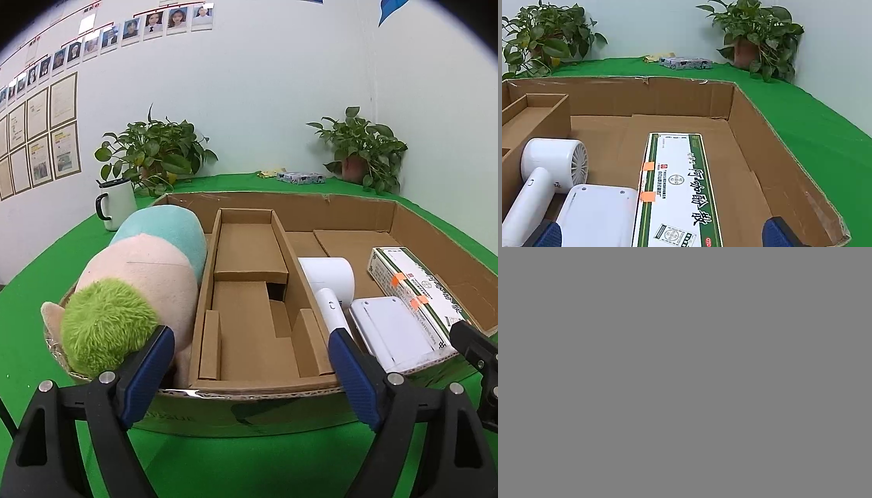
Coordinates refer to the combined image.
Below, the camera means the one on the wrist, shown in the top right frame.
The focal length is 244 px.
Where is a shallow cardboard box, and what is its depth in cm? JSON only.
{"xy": [751, 129], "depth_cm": 31.0}
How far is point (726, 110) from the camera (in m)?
0.421
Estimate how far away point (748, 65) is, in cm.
95.9
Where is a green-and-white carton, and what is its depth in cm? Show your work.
Location: (680, 192)
Endpoints: (638, 198), (714, 198)
Size in pixels = 714 − 638 = 76 px
True size ≈ 6.2 cm
Depth = focal length × true size / size in pixels = 244 × 6.2 / 76 = 19.9 cm
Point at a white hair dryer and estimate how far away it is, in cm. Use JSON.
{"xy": [543, 180], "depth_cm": 20.5}
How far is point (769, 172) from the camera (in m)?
0.248
